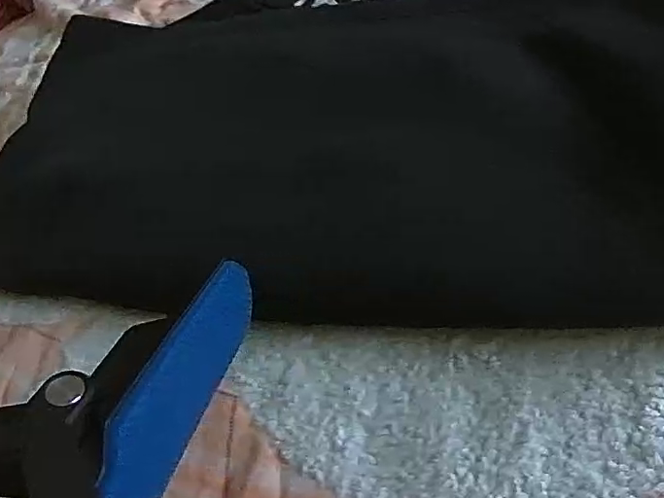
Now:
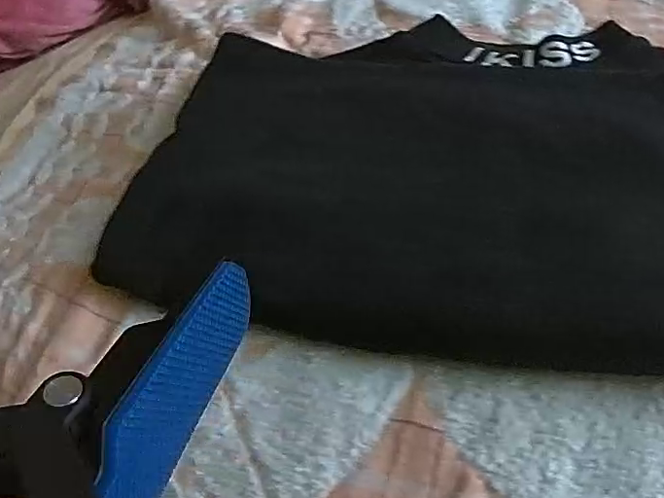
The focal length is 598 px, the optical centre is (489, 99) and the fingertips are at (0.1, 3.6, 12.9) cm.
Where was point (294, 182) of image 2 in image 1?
[112, 153]
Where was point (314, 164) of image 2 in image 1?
[132, 132]
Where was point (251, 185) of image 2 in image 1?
[77, 161]
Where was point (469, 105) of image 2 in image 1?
[285, 51]
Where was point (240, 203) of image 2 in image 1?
[67, 181]
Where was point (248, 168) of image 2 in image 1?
[77, 145]
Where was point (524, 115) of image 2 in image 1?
[339, 53]
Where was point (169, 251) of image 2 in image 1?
[15, 239]
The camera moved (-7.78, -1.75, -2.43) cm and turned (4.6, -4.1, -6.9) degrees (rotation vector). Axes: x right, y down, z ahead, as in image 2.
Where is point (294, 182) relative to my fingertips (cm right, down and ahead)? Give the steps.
In image 1: (112, 153)
Lens distortion: too large to triangulate
Estimated depth ≈ 30.6 cm
Right of the camera ≈ -10.4 cm
Down from the camera ≈ 4.4 cm
Offset = (right, down, depth) - fingertips = (-10.4, 4.4, 30.6) - (0.1, 3.6, 12.9) = (-10.5, 0.8, 17.7) cm
Would closing now pinch that exact spot? no
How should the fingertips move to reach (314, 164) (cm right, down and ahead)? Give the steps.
In image 1: (132, 132)
Lens distortion: too large to triangulate
Estimated depth ≈ 31.8 cm
Right of the camera ≈ -9.6 cm
Down from the camera ≈ 3.6 cm
Offset = (right, down, depth) - fingertips = (-9.6, 3.6, 31.8) - (0.1, 3.6, 12.9) = (-9.7, 0.0, 18.9) cm
Would closing now pinch that exact spot? no
